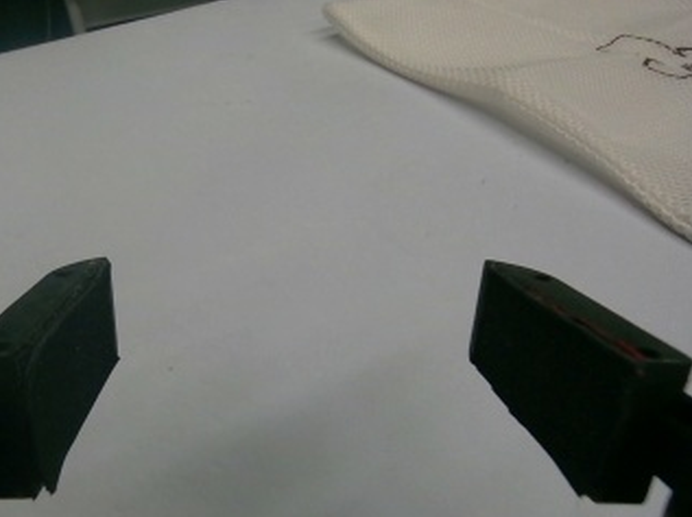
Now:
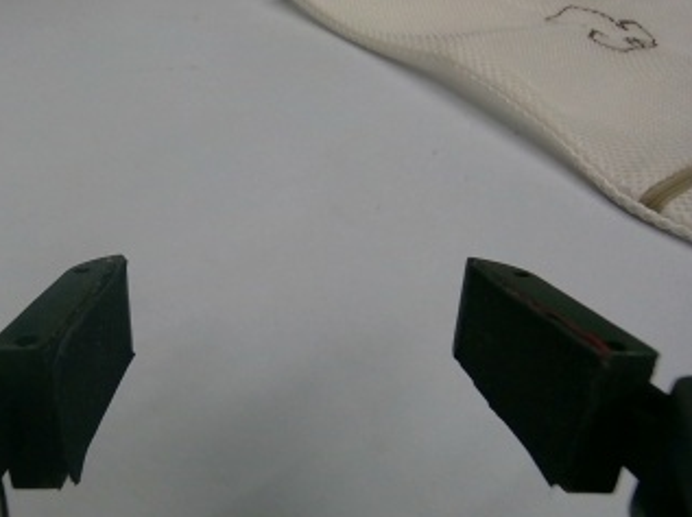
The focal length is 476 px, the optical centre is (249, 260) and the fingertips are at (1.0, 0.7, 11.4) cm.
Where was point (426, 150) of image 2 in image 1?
[475, 179]
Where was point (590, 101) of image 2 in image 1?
[645, 129]
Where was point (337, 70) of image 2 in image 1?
[385, 103]
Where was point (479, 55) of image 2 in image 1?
[528, 86]
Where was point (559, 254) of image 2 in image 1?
[614, 281]
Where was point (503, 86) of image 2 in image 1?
[553, 115]
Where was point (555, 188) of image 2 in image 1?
[609, 216]
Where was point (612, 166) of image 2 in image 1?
[669, 194]
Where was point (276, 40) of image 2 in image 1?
[325, 74]
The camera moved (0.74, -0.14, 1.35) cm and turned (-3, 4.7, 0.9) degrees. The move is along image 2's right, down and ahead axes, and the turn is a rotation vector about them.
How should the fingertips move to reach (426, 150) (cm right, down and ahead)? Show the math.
Match in image 1: (475, 179)
Lens distortion: small
Corrected for the turn = (475, 179) rotated by (3, -4.7, -0.9) degrees = (429, 153)
Shift in x = 429 − 426 = 3 px, too small to triangulate
Estimated depth ≈ 24.0 cm
Right of the camera = (x − centre x) × depth ÷ focal length = (426 − 249) × 24.0 ÷ 476 = 8.9 cm
Down from the camera = (y − centre y) × depth ÷ focal length = (150 − 260) × 24.0 ÷ 476 = -5.5 cm
Offset = (right, down, depth) − fingertips = (8.9, -5.5, 24.0) − (1.0, 0.7, 11.4) = (7.9, -6.2, 12.6) cm
Between the fingers? no
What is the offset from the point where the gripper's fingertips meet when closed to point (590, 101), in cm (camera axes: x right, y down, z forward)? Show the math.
Match in image 1: (645, 129)
Lens distortion: small
Corrected for the turn = (645, 129) rotated by (3, -4.7, -0.9) degrees = (586, 105)
Shift in x = 586 − 590 = -4 px, too small to triangulate
Estimated depth ≈ 26.9 cm
Right of the camera ≈ 19.5 cm
Down from the camera ≈ -9.1 cm
Offset = (right, down, depth) − fingertips = (19.5, -9.1, 26.9) − (1.0, 0.7, 11.4) = (18.5, -9.8, 15.5) cm
Between the fingers? no
